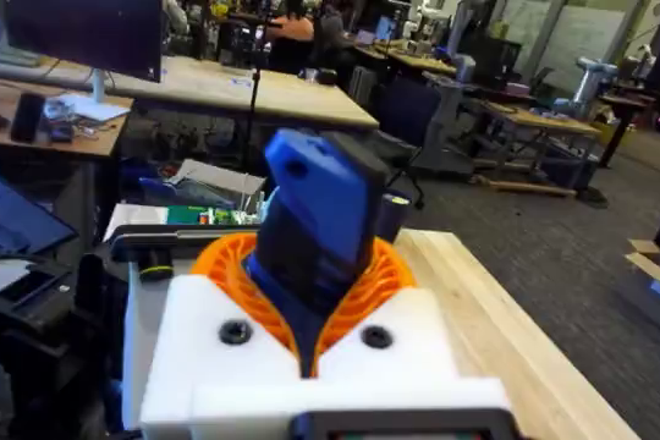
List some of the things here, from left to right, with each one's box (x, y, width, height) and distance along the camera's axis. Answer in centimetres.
1. black computer monitor: [4, 0, 159, 82], 155.5 cm
2. black smartphone: [10, 93, 35, 50], 131.0 cm
3. white paper: [57, 94, 73, 28], 164.7 cm
4. white paper: [104, 203, 63, 38], 86.3 cm
5. white paper: [170, 159, 95, 37], 115.5 cm
6. black office chair: [268, 38, 46, 37], 463.2 cm
7. black office chair: [363, 77, 77, 132], 370.1 cm
8. black computer monitor: [458, 33, 64, 57], 467.7 cm

